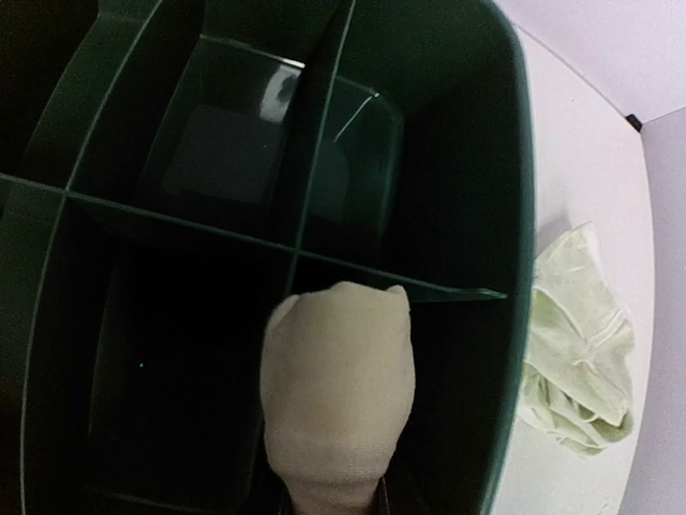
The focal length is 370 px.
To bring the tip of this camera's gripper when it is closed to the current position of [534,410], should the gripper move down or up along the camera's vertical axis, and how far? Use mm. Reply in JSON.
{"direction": "down", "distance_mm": 35}

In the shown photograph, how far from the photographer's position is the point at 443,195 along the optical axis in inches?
5.28

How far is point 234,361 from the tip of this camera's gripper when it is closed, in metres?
0.06

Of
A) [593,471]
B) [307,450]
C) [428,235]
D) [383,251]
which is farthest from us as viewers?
[593,471]

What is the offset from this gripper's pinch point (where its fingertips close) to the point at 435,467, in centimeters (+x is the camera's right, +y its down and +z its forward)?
(3.2, 1.4, 0.7)

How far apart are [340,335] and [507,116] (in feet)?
0.30

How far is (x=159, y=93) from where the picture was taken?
0.12 meters

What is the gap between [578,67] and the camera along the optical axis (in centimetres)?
31.2

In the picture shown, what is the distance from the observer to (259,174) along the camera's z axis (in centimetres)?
15.4

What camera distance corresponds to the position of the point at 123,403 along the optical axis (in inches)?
4.83

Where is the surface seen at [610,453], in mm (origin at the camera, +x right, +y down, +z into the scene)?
(248, 176, 235)

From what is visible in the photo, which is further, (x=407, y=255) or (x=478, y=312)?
(x=407, y=255)

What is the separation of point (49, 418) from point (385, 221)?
0.15 meters

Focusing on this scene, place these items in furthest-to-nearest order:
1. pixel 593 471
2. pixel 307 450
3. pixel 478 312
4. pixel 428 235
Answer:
pixel 593 471 → pixel 428 235 → pixel 478 312 → pixel 307 450

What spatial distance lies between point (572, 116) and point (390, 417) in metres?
0.33

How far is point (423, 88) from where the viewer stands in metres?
0.15

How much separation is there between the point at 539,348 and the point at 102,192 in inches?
8.24

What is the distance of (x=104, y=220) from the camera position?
93mm

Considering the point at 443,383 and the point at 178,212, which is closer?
the point at 443,383

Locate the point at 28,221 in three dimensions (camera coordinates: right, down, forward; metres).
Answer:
(-0.127, -0.015, 0.116)

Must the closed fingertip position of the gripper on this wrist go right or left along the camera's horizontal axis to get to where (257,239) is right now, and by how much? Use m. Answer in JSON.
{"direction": "left", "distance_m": 0.018}

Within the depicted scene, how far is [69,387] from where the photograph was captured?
9.3cm

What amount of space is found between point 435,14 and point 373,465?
0.15 meters

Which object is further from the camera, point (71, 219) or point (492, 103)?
point (492, 103)

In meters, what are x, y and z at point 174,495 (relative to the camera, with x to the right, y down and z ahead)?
(-0.067, 0.099, 0.122)

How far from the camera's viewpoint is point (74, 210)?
78 millimetres
